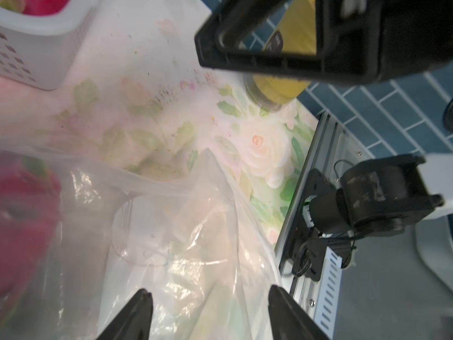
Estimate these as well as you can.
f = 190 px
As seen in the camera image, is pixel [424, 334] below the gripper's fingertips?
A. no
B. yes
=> B
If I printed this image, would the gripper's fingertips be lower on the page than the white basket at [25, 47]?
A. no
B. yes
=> B
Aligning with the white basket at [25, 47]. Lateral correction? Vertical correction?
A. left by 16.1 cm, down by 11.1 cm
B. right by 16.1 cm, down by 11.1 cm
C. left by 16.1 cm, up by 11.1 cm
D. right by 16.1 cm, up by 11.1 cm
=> C
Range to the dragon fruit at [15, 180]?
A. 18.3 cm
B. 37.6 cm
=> A
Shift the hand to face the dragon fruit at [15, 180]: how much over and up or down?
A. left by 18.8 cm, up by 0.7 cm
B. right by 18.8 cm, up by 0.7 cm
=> A
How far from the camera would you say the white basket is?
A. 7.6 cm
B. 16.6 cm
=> B
